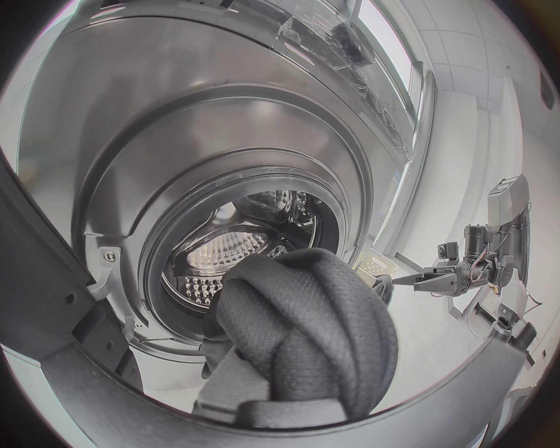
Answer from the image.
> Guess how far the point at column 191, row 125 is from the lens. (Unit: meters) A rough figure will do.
0.09 meters
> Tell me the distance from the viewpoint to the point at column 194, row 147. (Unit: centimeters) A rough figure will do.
10 centimeters
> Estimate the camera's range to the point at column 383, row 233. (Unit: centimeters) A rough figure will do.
177 centimeters
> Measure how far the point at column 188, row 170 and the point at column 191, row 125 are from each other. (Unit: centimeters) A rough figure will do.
3 centimeters
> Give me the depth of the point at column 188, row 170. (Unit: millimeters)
102 millimeters
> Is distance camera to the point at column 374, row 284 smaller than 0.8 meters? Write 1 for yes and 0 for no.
1
